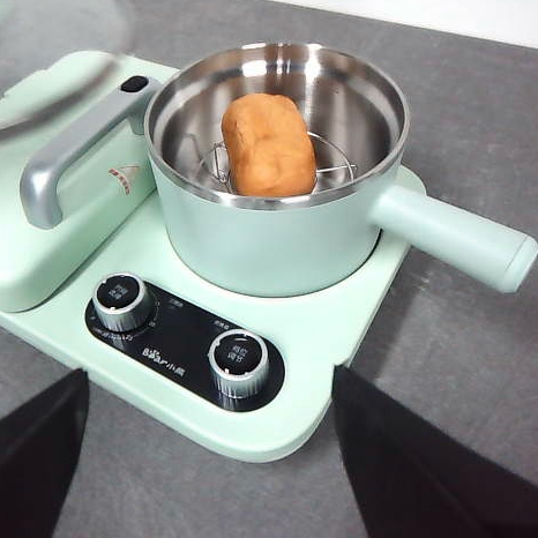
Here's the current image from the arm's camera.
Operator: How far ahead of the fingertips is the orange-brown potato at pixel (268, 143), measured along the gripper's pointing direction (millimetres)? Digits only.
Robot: 206
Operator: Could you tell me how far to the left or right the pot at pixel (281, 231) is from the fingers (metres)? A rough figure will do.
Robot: 0.04 right
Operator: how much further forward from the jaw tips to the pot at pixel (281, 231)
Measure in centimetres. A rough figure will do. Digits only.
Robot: 17
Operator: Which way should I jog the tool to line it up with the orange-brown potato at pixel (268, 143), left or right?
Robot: right
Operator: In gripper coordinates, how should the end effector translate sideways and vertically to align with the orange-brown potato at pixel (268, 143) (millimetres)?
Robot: 34 right, 25 up
